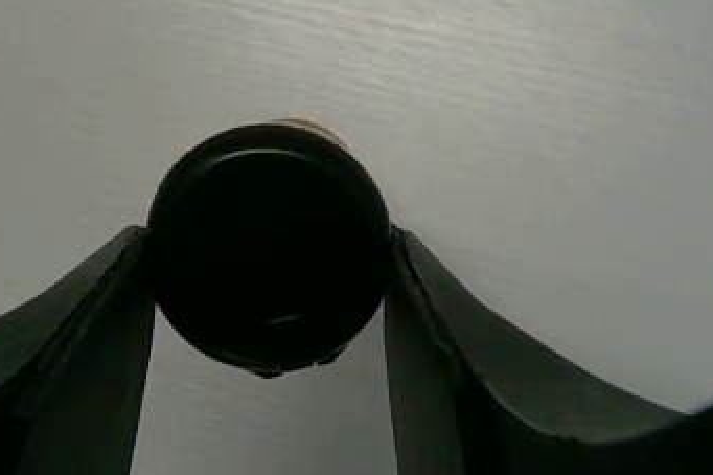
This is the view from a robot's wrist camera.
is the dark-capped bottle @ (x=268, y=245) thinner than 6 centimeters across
Yes

